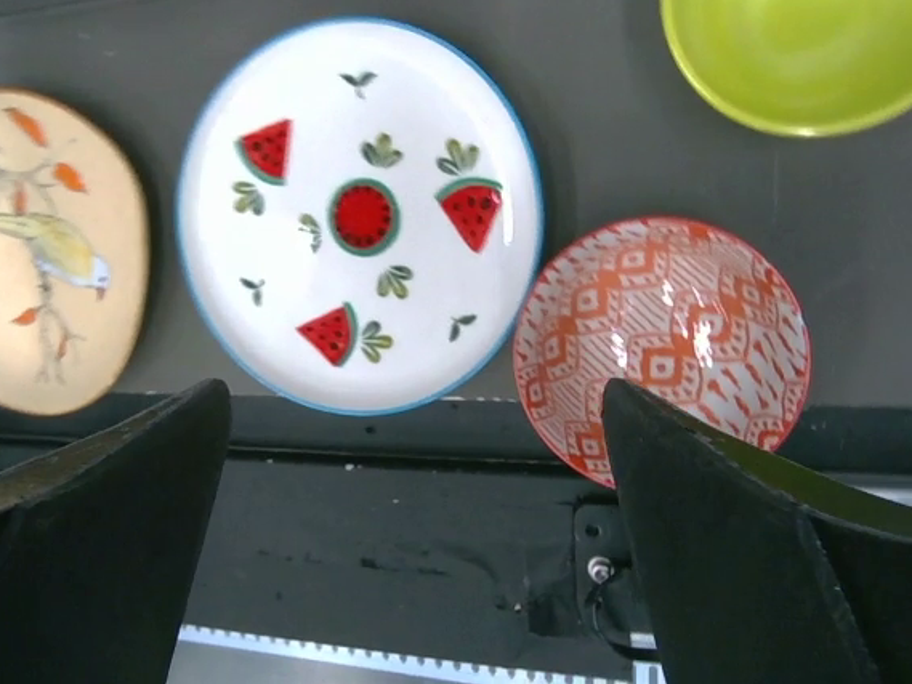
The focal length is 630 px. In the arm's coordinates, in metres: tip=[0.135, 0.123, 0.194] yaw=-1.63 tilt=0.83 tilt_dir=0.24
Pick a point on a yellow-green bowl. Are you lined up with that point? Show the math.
Yellow-green bowl: at (803, 24)
Going straight down, the gripper lands at: (509, 328)
Error right in the image ≈ 0.119 m
Error up in the image ≈ 0.134 m
Image right, in the arm's axes = (cos(yaw), sin(yaw)) = (cos(-1.63), sin(-1.63)) = (-0.059, -0.998)
Image up, in the arm's axes = (-sin(yaw), cos(yaw)) = (0.998, -0.059)
Move = error right × image right + error up × image up = 0.119 × (-0.059, -0.998) + 0.134 × (0.998, -0.059) = (0.127, -0.127) m
New position = tip + move = (0.135, 0.123) + (0.127, -0.127) = (0.262, -0.004) m
Length of the move = √(0.127² + (-0.127)²) = 0.180 m
Lined up (within 0.02 m)? 0.180 ≥ 0.02, so no
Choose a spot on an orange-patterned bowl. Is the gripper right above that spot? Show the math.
Orange-patterned bowl: at (667, 305)
Going straight down, the gripper lands at: (509, 328)
Error right in the image ≈ 0.068 m
Error up in the image ≈ 0.009 m
Image right, in the arm's axes = (cos(yaw), sin(yaw)) = (cos(-1.63), sin(-1.63)) = (-0.059, -0.998)
Image up, in the arm's axes = (-sin(yaw), cos(yaw)) = (0.998, -0.059)
Move = error right × image right + error up × image up = 0.068 × (-0.059, -0.998) + 0.009 × (0.998, -0.059) = (0.005, -0.068) m
New position = tip + move = (0.135, 0.123) + (0.005, -0.068) = (0.140, 0.055) m
Length of the move = √(0.005² + (-0.068)²) = 0.068 m
Lined up (within 0.02 m)? 0.068 ≥ 0.02, so no
